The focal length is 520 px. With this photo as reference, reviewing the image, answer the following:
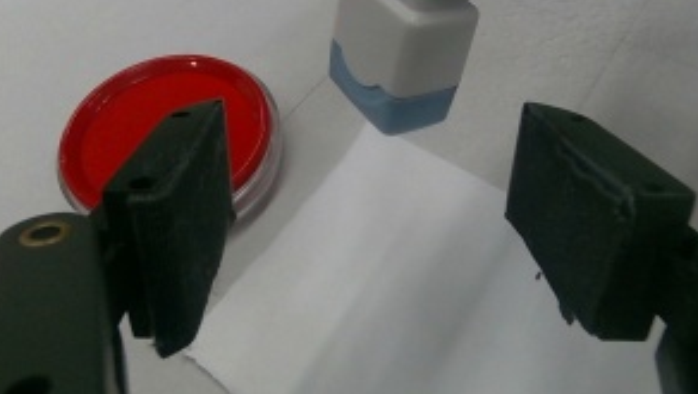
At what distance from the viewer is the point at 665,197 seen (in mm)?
76

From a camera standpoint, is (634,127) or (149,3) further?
(149,3)

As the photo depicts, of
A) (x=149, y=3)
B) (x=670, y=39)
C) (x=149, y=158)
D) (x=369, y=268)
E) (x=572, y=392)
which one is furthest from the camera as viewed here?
(x=149, y=3)

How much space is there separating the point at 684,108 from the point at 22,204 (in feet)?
0.821

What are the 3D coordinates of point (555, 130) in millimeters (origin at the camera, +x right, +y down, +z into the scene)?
(38, -12, 96)

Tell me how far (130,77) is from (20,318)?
0.512 ft

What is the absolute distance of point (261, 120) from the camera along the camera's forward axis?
18.5 centimetres

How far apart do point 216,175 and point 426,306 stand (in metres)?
0.084

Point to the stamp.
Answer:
(402,39)

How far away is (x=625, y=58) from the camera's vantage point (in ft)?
0.702

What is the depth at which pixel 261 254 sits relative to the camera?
0.565 ft

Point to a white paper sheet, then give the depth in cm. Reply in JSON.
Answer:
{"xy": [393, 306], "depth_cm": 16.1}

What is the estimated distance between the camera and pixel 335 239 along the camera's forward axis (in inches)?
6.85

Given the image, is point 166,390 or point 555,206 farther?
point 166,390

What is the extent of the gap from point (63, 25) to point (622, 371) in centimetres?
26.5

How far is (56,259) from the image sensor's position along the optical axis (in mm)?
72

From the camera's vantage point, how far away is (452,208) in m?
0.179

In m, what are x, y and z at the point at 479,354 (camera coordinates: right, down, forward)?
(0.038, 0.046, 0.152)

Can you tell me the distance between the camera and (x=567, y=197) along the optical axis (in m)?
0.092
